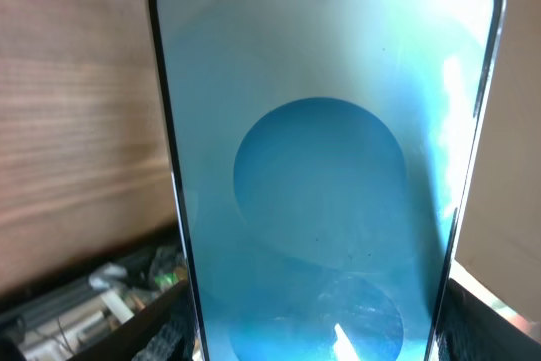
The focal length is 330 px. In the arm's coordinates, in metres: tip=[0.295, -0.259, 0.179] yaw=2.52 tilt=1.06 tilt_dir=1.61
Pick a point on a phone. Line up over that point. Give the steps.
Phone: at (326, 90)
Where the gripper would land: (313, 296)
Gap right in the image ≈ 0.032 m
Gap up in the image ≈ 0.040 m
Image right, in the arm's axes = (cos(yaw), sin(yaw)) = (cos(2.52), sin(2.52)) = (-0.813, 0.582)
Image up, in the arm's axes = (-sin(yaw), cos(yaw)) = (-0.582, -0.813)
Move = gap right × image right + gap up × image up = 0.032 × (-0.813, 0.582) + 0.040 × (-0.582, -0.813) = (-0.049, -0.014) m
Goal = tip + move = (0.295, -0.259) + (-0.049, -0.014) = (0.246, -0.273) m
Length of the move = √((-0.049)² + (-0.014)²) = 0.051 m
Lined up already (within 0.02 m)? 0.051 ≥ 0.02, so no
